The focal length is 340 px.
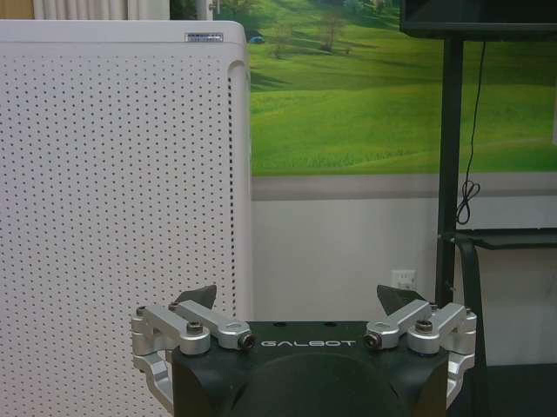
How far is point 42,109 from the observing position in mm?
624

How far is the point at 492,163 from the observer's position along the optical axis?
3.839 feet

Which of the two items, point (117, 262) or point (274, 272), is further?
point (274, 272)

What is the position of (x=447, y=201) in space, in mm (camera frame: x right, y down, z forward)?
(513, -35, 1047)

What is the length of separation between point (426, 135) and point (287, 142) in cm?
47.0

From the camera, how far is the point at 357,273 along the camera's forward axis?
3.952ft

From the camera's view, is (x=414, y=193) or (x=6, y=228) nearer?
(x=6, y=228)

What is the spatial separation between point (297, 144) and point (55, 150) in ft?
2.350

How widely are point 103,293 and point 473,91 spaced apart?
1.243m

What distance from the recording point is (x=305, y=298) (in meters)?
1.212

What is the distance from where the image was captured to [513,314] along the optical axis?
1.230 meters

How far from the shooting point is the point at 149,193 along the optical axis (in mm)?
645

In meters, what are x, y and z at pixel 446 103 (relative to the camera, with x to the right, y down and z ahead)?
(0.501, -0.330, 1.024)

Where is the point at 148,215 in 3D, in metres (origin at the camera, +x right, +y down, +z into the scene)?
(-0.250, 0.003, 0.649)

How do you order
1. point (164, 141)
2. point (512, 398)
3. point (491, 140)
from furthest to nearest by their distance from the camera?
point (491, 140)
point (512, 398)
point (164, 141)

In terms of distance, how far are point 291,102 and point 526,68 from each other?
31.46 inches

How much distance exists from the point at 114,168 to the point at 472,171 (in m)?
1.110

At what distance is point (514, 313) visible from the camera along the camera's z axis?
1230 millimetres

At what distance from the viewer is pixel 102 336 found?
67.2cm

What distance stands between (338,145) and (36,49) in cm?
83.9

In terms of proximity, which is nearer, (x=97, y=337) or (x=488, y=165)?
(x=97, y=337)

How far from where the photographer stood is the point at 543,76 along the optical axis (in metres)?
1.143

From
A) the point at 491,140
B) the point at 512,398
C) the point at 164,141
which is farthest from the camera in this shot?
the point at 491,140
